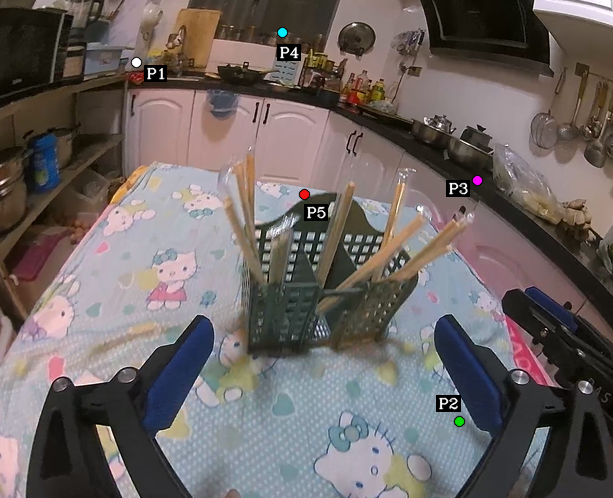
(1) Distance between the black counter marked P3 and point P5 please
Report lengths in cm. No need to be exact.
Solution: around 46 cm
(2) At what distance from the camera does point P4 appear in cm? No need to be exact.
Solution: around 162 cm
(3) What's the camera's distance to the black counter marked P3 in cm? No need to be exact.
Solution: around 60 cm
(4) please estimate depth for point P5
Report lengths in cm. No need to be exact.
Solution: around 66 cm
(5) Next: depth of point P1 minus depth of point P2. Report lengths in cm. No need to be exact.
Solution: around 102 cm
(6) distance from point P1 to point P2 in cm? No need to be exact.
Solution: around 224 cm
